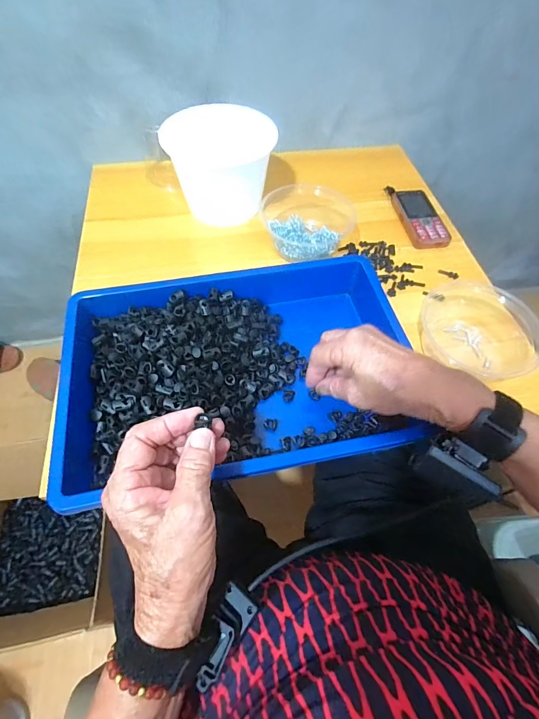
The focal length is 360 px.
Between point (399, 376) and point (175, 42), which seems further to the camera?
point (175, 42)

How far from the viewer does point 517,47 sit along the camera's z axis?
623 mm

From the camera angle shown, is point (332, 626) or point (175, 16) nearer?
point (332, 626)

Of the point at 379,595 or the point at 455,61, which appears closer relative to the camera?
the point at 379,595

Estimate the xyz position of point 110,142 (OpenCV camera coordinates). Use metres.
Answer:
(-0.286, -0.389, 0.654)

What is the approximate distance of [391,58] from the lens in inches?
24.50

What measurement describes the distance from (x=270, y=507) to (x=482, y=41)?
97.9 cm

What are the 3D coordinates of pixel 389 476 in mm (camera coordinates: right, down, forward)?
(153, 149, 466)

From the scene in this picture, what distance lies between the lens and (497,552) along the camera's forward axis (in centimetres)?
56.3

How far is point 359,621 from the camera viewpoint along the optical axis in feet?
0.897

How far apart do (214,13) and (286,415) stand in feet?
1.930

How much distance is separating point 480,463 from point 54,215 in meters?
0.829

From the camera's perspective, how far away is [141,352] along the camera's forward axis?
1.296 feet

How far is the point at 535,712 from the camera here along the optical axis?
204mm

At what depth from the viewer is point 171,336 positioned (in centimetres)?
40.1

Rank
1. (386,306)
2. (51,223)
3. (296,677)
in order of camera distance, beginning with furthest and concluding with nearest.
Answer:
(51,223), (386,306), (296,677)

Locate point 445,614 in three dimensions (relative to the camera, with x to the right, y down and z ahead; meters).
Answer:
(0.135, 0.195, 0.279)

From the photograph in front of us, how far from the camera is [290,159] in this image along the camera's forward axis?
682mm

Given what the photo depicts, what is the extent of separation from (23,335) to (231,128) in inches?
33.98

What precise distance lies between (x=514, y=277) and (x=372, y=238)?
0.888 meters

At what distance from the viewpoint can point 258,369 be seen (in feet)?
1.399

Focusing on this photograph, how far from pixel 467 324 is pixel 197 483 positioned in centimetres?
41.5

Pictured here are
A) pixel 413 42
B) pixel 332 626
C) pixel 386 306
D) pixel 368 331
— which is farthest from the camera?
pixel 413 42
